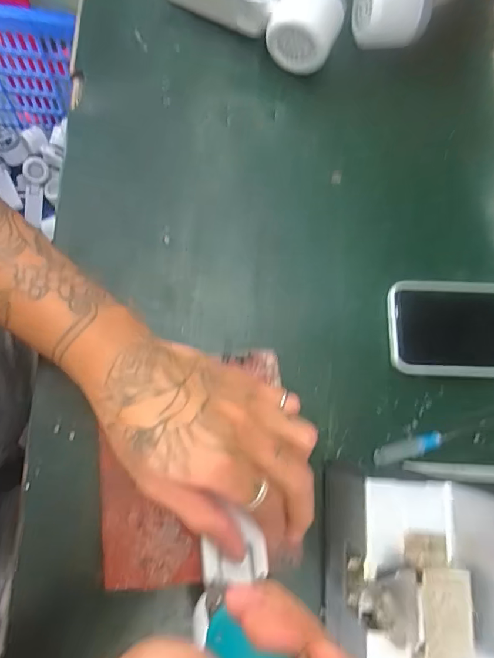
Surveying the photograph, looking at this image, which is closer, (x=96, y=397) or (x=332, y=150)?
(x=96, y=397)

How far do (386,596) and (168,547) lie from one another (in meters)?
0.134

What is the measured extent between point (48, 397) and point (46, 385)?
12 millimetres

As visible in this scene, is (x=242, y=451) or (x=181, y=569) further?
(x=181, y=569)

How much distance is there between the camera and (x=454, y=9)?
43.1 cm

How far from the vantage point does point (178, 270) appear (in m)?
0.377

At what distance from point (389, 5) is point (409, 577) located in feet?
1.463

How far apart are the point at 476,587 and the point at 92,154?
1.349 feet

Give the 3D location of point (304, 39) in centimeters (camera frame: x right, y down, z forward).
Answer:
(4.8, -24.6, 37.5)

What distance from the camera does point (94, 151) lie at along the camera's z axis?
1.245 feet

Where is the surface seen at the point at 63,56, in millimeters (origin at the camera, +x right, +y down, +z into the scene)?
(-354, -527, 817)

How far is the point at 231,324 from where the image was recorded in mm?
384

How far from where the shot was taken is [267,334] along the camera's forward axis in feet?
1.287

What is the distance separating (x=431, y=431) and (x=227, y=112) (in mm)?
317

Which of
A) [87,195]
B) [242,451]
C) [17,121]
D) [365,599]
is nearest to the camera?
[242,451]

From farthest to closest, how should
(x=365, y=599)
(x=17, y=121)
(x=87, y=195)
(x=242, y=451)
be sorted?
(x=17, y=121) > (x=87, y=195) > (x=365, y=599) > (x=242, y=451)

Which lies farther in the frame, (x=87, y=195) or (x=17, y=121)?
(x=17, y=121)

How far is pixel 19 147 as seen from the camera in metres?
0.999

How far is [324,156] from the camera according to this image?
1.337ft

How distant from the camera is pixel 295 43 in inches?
14.99

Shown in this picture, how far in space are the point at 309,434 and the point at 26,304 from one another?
0.622ft

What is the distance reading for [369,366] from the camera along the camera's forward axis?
386 mm

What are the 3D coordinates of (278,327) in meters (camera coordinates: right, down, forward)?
(0.026, -0.003, 0.396)
